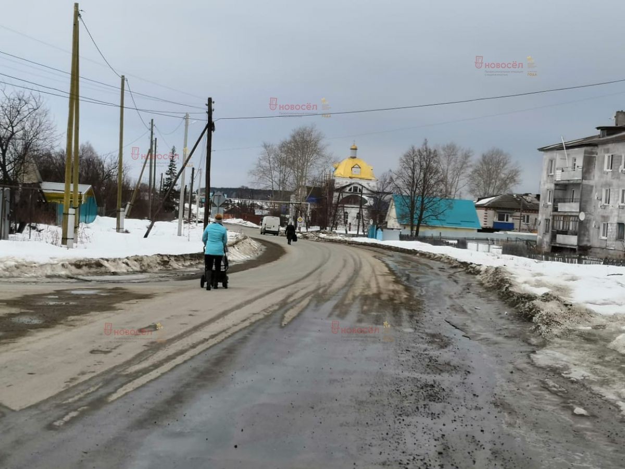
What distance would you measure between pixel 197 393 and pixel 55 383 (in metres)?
1.31

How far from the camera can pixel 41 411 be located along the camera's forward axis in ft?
14.8

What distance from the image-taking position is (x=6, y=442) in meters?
3.90

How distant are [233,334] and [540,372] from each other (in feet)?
13.1

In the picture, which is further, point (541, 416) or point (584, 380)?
point (584, 380)

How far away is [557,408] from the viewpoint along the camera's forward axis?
5453 millimetres

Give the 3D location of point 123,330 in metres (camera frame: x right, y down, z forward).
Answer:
(-2.59, 1.32, 7.83)

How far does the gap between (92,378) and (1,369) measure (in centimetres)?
96

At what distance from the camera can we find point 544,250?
5591cm

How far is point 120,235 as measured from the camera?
28594 millimetres

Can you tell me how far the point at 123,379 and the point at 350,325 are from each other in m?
4.60

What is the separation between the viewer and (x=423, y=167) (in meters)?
63.5

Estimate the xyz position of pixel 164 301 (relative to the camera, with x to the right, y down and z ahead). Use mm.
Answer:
(-2795, 1277, 10797)

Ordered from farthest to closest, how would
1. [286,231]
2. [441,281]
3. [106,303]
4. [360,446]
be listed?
1. [286,231]
2. [441,281]
3. [106,303]
4. [360,446]

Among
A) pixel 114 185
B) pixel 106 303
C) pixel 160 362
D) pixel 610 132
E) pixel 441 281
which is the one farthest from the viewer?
pixel 114 185

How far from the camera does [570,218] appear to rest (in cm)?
5412

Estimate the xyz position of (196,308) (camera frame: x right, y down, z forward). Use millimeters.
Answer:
(-2074, 1313, 10164)

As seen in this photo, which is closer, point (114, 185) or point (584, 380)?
point (584, 380)

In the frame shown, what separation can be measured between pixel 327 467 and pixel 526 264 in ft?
64.4

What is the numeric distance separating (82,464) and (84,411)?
99 centimetres

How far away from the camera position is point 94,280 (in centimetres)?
1503

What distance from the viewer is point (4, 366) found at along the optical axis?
5.71m

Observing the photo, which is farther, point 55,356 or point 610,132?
point 610,132
